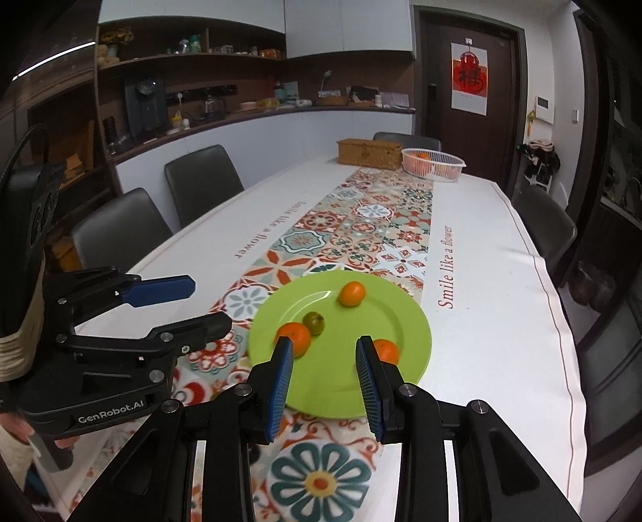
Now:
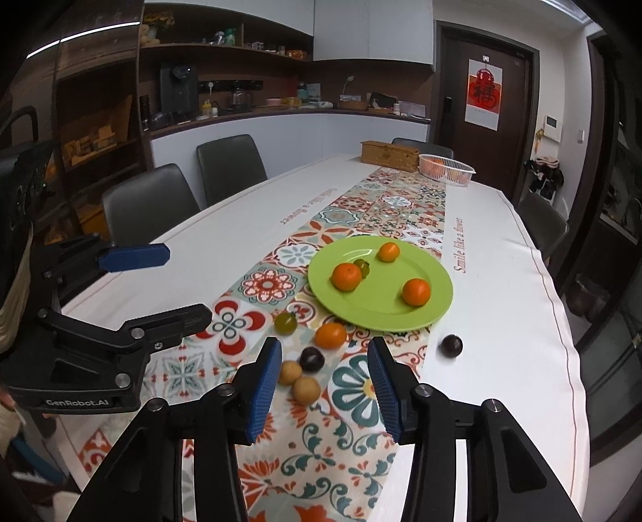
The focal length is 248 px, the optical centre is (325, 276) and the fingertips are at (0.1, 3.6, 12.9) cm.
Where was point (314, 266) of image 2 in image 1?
[258, 323]
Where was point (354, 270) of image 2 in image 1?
[299, 332]
